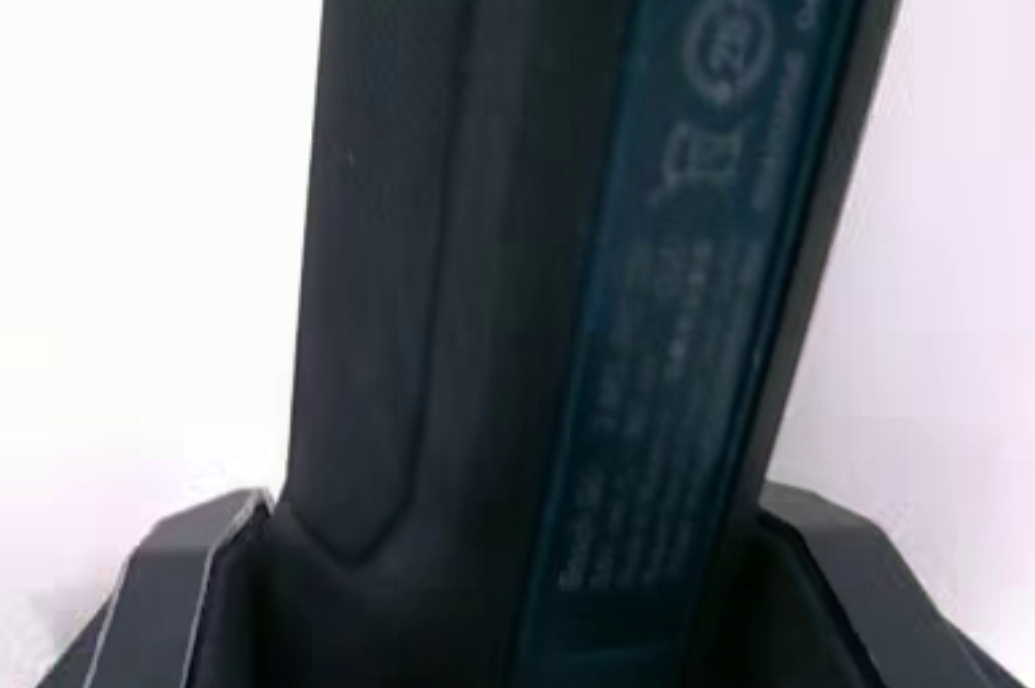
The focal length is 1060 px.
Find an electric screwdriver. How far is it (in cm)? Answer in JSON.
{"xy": [598, 30], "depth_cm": 5.5}
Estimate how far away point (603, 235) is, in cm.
5.8
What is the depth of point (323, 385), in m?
0.07
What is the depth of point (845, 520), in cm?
7.6
